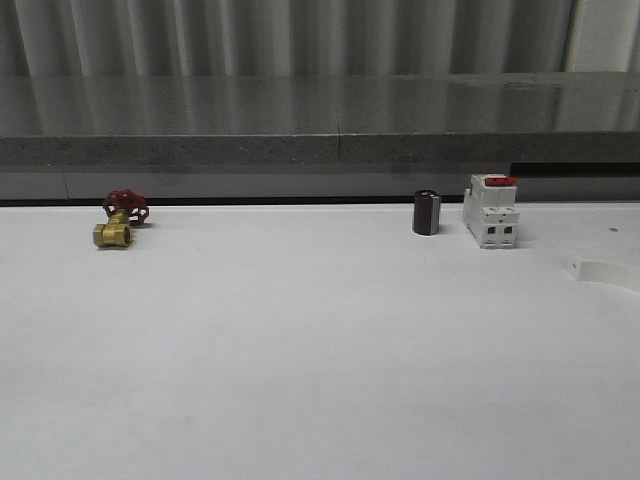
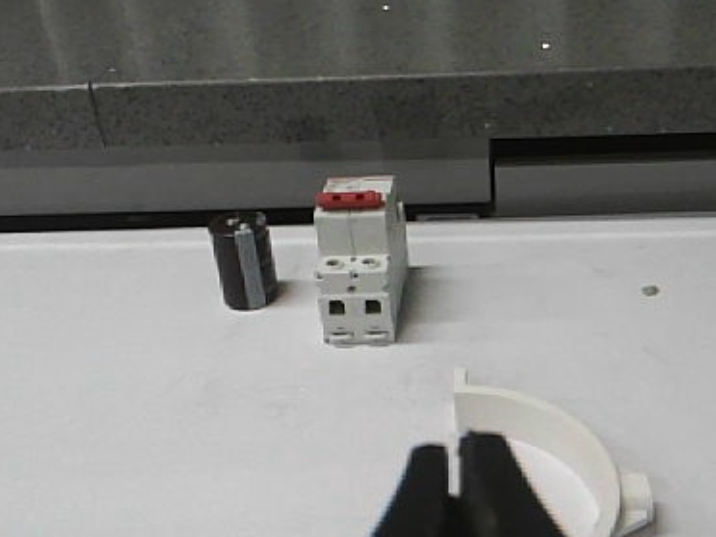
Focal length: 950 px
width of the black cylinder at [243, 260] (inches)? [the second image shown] 1.2
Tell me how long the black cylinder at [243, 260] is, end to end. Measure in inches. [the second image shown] 2.1
